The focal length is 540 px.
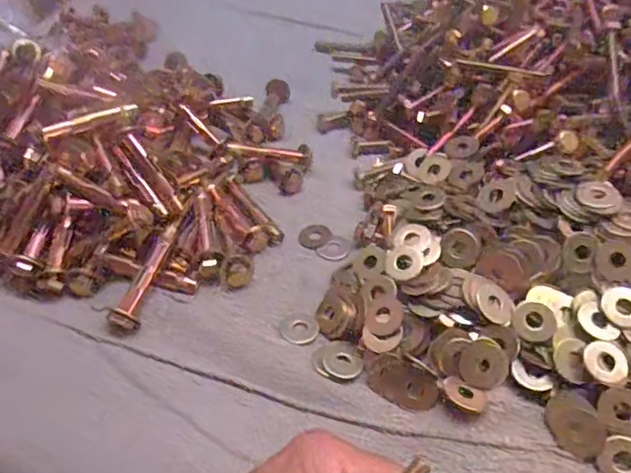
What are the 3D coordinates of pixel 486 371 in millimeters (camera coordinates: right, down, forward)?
(85, 67, 269)

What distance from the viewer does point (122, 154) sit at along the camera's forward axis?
1.091 ft

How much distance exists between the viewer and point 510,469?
0.246 meters

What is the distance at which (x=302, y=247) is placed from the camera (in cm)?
34.5

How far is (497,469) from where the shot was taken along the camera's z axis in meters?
0.246

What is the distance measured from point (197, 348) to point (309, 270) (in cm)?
8.2

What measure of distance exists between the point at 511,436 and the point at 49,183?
28.5 centimetres

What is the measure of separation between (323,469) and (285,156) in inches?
9.46

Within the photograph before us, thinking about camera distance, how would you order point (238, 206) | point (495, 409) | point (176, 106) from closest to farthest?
1. point (495, 409)
2. point (238, 206)
3. point (176, 106)

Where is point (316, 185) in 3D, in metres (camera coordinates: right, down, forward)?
(0.001, -0.036, 0.387)

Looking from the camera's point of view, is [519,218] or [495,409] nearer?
[495,409]

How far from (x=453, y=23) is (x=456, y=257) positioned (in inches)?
7.34

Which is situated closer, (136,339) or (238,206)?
(136,339)

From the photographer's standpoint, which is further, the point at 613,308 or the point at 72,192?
the point at 72,192

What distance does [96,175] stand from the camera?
323 mm

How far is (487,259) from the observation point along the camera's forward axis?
0.938 ft

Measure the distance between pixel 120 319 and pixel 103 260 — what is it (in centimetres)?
4.2

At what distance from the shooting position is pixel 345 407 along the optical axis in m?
0.270

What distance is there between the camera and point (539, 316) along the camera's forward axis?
272mm

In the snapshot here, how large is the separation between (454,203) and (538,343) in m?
0.089

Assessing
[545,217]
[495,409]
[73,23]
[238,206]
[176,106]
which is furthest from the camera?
[73,23]

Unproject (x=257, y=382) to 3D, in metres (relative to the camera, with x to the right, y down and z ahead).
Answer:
(-0.030, 0.075, 0.279)

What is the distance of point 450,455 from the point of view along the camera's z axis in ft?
0.821
